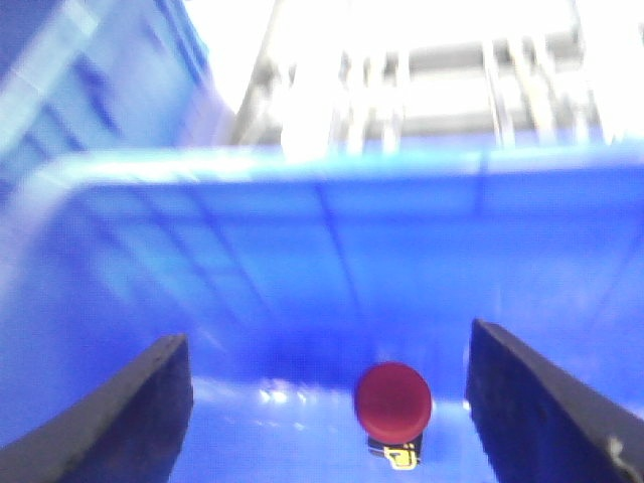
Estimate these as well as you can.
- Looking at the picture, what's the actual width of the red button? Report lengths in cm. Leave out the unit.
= 3.7
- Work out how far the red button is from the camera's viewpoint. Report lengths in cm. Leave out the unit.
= 24.7
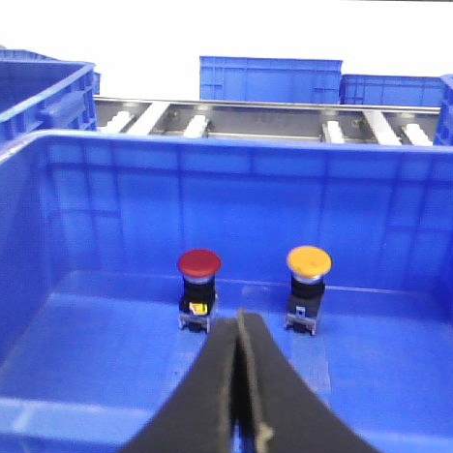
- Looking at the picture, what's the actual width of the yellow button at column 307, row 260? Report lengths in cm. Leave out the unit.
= 3.8
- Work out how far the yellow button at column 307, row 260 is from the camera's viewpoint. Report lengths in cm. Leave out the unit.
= 42.1
